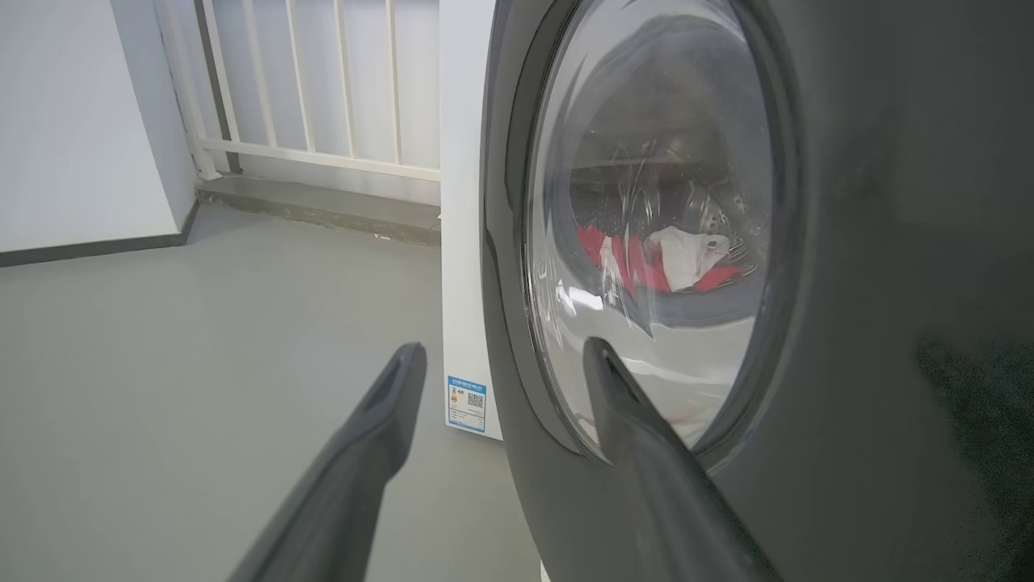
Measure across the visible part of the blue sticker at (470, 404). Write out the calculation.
Actual span ≈ 6.6 cm
Opposite edges: (446, 404), (485, 405)
Span in pixels = sqrt((485 - 446)^2 + (405 - 404)^2) = 39 px
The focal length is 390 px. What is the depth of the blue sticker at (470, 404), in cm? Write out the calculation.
Distance = focal length * actual span / span in pixels = 390 * 6.6 / 39 = 66.0 cm
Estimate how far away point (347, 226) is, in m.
1.283
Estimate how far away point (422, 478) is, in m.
0.589
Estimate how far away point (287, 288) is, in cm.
100.6
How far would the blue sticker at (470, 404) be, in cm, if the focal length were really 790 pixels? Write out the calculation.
Distance = focal length * actual span / span in pixels = 790 * 6.6 / 39 = 133.7 cm
